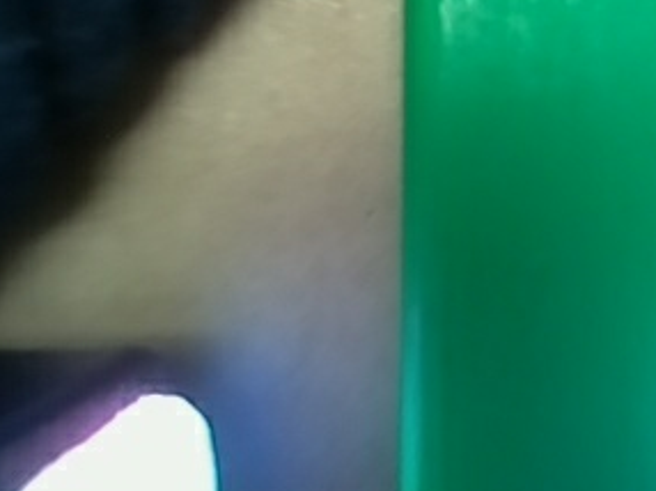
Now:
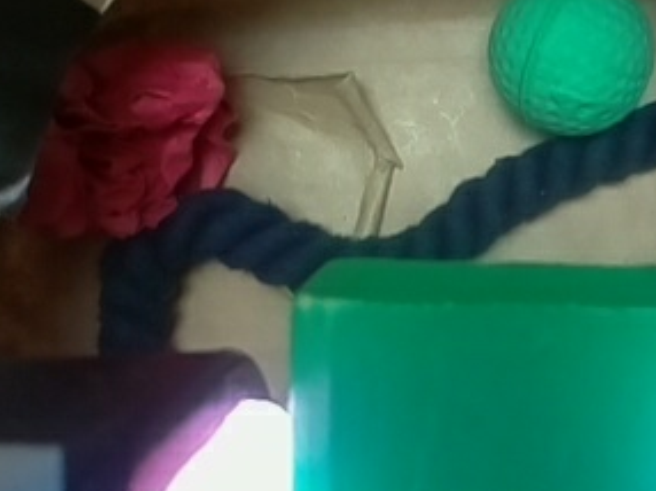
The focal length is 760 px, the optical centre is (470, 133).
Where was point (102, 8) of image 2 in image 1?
out of view
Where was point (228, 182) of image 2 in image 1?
out of view
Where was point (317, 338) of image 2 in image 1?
moved
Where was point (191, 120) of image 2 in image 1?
out of view
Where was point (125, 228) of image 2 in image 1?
out of view
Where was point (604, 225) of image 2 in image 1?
out of view
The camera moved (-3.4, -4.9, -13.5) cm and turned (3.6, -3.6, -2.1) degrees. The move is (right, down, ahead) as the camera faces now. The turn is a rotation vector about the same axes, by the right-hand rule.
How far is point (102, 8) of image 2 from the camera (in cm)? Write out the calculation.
Same point in image 1: out of view, so can't triangulate
Depth by eye ≈ 12.9 cm
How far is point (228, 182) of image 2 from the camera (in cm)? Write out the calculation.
Same point in image 1: out of view, so can't triangulate
Depth by eye ≈ 20.5 cm
